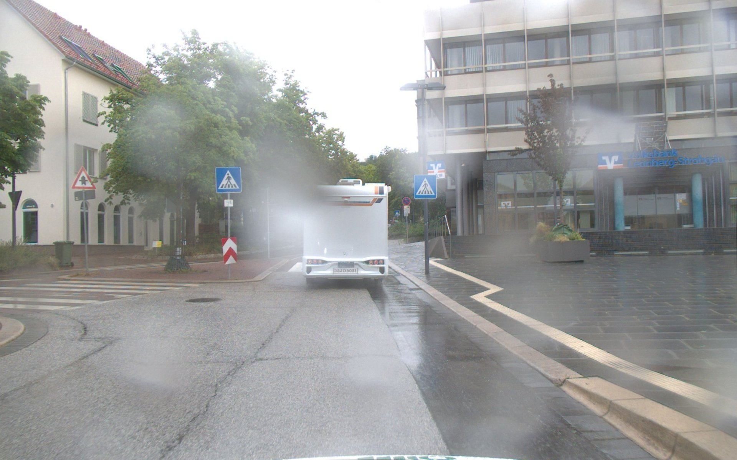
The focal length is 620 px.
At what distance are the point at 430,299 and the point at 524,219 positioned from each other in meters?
20.2

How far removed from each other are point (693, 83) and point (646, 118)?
3.45 metres

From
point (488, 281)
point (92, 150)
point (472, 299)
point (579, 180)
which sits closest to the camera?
point (472, 299)

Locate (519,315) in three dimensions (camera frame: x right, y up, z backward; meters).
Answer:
(2.46, -1.44, -10.51)

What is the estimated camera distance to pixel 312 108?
42.4 metres

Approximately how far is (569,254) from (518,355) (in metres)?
15.5

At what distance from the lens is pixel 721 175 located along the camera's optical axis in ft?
101

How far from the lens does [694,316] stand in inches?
370

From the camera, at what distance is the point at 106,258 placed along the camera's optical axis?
105ft

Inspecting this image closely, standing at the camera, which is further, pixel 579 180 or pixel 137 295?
pixel 579 180

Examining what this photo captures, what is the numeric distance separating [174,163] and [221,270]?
4.22 meters

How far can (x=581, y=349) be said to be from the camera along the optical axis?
7569 mm

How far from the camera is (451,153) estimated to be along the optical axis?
37896 mm

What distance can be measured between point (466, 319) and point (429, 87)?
37.2 feet

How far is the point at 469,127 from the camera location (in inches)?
1702

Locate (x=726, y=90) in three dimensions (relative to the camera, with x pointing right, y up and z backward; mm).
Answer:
(21778, 7996, -38339)

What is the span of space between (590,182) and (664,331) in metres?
25.1

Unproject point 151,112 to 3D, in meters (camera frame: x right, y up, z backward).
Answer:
(-7.83, 3.82, -21.71)

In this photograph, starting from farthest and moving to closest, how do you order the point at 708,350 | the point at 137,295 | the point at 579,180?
the point at 579,180 > the point at 137,295 > the point at 708,350

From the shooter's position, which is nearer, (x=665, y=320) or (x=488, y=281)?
(x=665, y=320)

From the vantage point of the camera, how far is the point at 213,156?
802 inches

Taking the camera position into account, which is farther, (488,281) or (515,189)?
(515,189)

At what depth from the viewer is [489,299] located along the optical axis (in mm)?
12822
